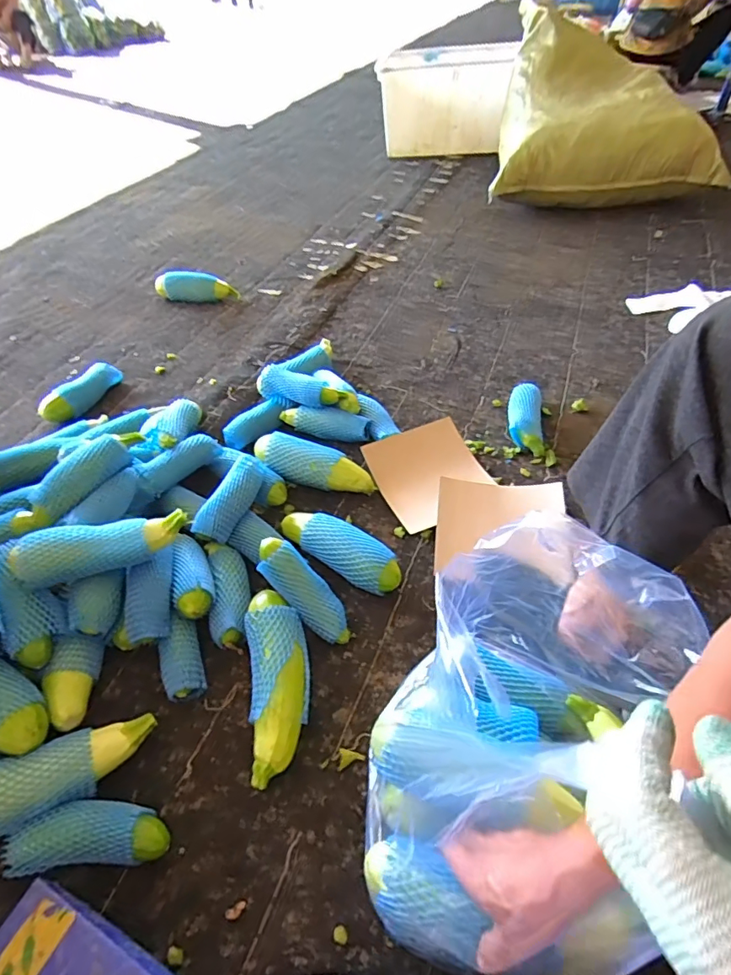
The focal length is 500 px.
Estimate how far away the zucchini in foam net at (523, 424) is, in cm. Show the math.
Edge pixels: (529, 383), (534, 456)
Actual size ≈ 16.5 cm
Size in pixels = √((534 − 529)² + (456 − 383)²) = 73 px
Distance from the camera = focal length × actual size / size in pixels = 500 × 16.5 / 73 = 113.0 cm
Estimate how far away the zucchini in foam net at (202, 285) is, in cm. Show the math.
Edge pixels: (154, 287), (238, 291)
Actual size ≈ 27.5 cm
Size in pixels = √((238 − 154)² + (291 − 287)²) = 84 px
Distance from the camera = focal length × actual size / size in pixels = 500 × 27.5 / 84 = 163.7 cm
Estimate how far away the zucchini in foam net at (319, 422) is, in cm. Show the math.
Edge pixels: (280, 418), (368, 428)
Actual size ≈ 20.2 cm
Size in pixels = √((368 − 280)² + (428 − 418)²) = 89 px
Distance from the camera = focal length × actual size / size in pixels = 500 × 20.2 / 89 = 113.5 cm
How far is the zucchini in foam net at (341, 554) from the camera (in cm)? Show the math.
Edge pixels: (292, 513), (398, 587)
Actual size ≈ 23.2 cm
Size in pixels = √((398 − 292)² + (587 − 513)²) = 129 px
Distance from the camera = focal length × actual size / size in pixels = 500 × 23.2 / 129 = 89.9 cm
